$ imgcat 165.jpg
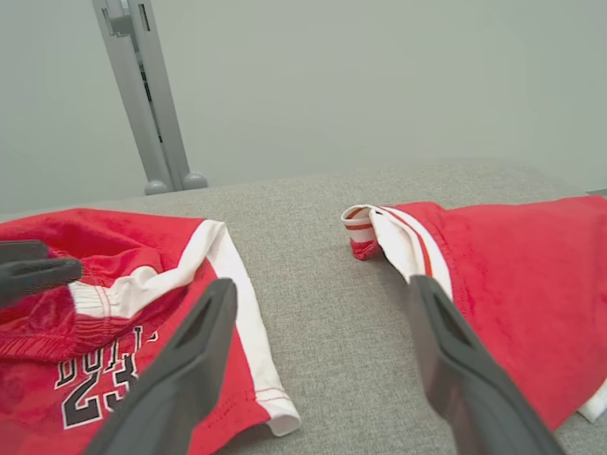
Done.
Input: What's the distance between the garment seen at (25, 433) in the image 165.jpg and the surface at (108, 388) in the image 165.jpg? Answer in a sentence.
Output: The surface at (108, 388) in the image 165.jpg lies at a distance from the garment seen at (25, 433) in the image 165.jpg of about 4.0cm.
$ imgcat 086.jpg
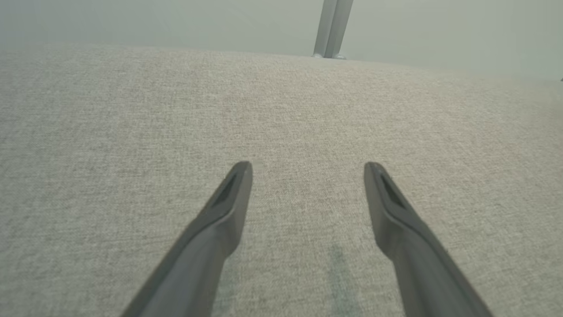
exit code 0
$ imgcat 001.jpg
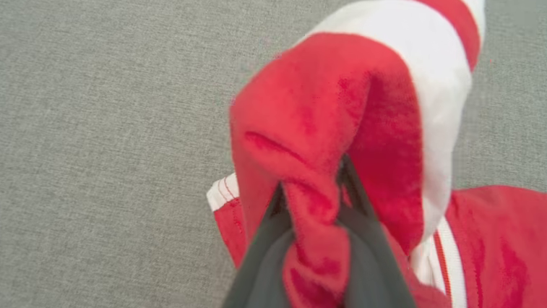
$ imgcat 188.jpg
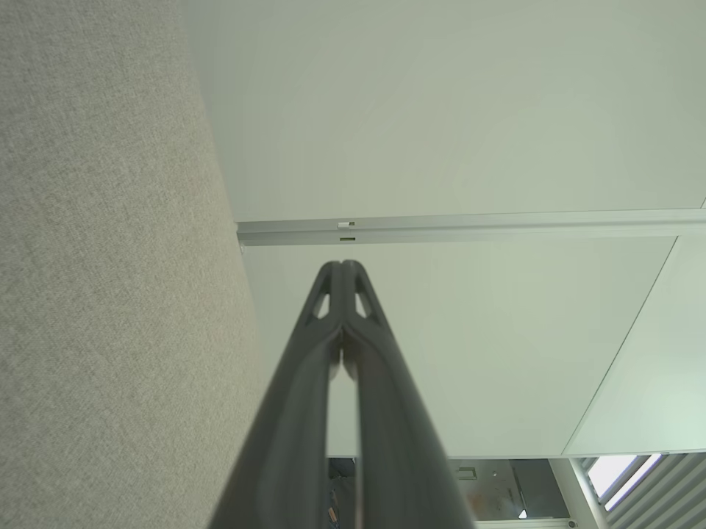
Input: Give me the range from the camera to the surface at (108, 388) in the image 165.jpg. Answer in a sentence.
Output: From the look of it, the surface at (108, 388) in the image 165.jpg is 20.3cm from the camera.
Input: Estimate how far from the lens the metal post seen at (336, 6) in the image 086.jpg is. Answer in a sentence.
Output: From the look of it, the metal post seen at (336, 6) in the image 086.jpg is 60.1cm from the camera.
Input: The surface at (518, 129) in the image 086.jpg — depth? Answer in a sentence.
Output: Looking through the camera, the surface at (518, 129) in the image 086.jpg is about 23.6cm away.
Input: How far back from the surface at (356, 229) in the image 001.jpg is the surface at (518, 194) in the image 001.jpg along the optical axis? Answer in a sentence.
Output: Depth-wise, the surface at (518, 194) in the image 001.jpg exceeds the surface at (356, 229) in the image 001.jpg by 11.7cm.
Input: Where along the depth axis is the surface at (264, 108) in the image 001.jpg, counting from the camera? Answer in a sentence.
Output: From the look of it, the surface at (264, 108) in the image 001.jpg is 8.2cm from the camera.
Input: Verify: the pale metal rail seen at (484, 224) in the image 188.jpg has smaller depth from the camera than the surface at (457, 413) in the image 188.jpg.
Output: yes
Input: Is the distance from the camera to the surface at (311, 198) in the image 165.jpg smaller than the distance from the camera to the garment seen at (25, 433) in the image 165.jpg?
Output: no
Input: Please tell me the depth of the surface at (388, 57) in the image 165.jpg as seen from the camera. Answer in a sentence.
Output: The distance from the camera to the surface at (388, 57) in the image 165.jpg is 72.3cm.
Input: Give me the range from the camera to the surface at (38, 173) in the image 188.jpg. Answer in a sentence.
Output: The surface at (38, 173) in the image 188.jpg lies at roughly 14.7cm from the camera.
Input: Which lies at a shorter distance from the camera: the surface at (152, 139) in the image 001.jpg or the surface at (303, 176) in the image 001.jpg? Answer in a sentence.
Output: Between the surface at (152, 139) in the image 001.jpg and the surface at (303, 176) in the image 001.jpg, the one more in the foreground is the surface at (303, 176) in the image 001.jpg.
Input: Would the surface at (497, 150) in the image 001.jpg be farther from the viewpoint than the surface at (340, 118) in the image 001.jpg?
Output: yes
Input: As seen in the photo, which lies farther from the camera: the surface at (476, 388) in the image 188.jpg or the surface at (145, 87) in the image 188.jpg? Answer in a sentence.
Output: Between the surface at (476, 388) in the image 188.jpg and the surface at (145, 87) in the image 188.jpg, the object deeper in the scene is the surface at (476, 388) in the image 188.jpg.
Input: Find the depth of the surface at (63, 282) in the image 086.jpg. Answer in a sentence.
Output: The estimated depth of the surface at (63, 282) in the image 086.jpg from the camera is 10.6cm.
